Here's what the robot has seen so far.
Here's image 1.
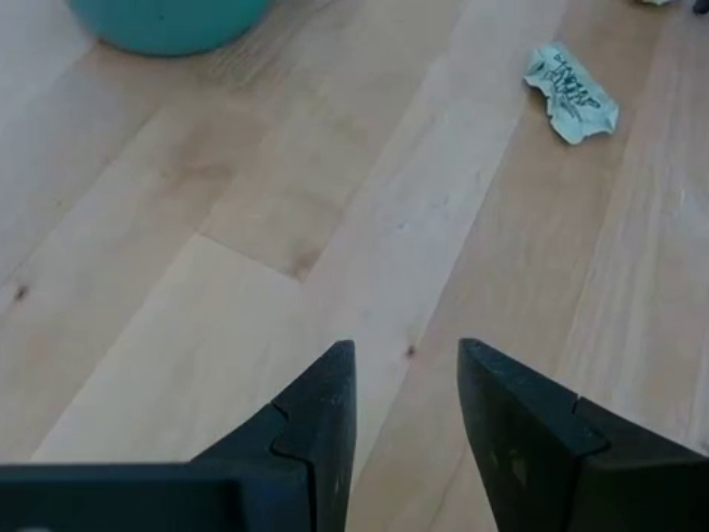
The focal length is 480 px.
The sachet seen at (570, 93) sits 21.6 centimetres from the camera.
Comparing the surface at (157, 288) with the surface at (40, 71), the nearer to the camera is the surface at (157, 288).
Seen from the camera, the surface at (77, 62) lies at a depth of 21.2 centimetres.
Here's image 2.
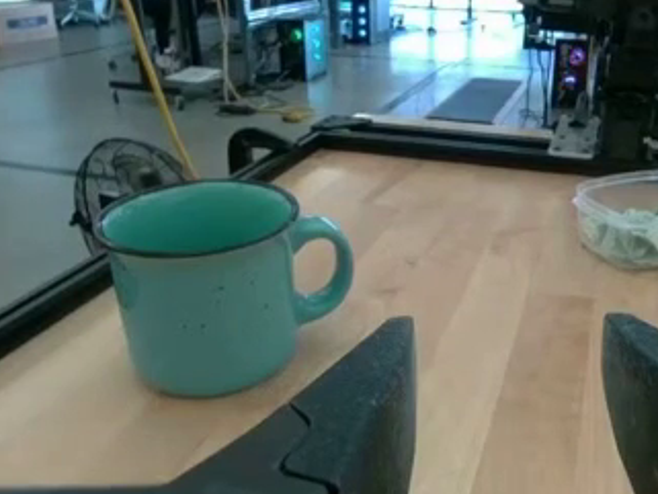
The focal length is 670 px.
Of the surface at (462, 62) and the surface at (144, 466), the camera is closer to the surface at (144, 466).
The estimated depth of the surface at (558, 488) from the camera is 31.2 centimetres.
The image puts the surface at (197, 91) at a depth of 443.7 centimetres.
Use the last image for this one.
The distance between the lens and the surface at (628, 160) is 69.7 centimetres.
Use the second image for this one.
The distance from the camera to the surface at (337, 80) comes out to 439.2 centimetres.
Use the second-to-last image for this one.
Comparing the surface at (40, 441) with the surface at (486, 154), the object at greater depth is the surface at (486, 154).
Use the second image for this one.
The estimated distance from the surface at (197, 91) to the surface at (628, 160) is 402.0 centimetres.
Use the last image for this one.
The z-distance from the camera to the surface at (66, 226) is 269.0 centimetres.
